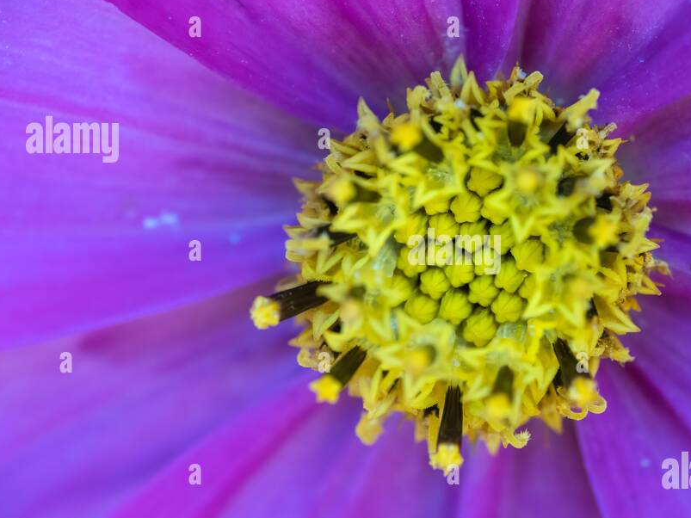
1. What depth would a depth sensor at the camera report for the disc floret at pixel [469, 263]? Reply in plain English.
From where the picture was taken, the disc floret at pixel [469, 263] is about 3.8 cm away.
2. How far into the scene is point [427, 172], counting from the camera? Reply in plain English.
The camera is separated from point [427, 172] by 3.8 cm.
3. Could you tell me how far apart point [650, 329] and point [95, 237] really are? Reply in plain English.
Point [650, 329] and point [95, 237] sit about 2.0 cm from each other.
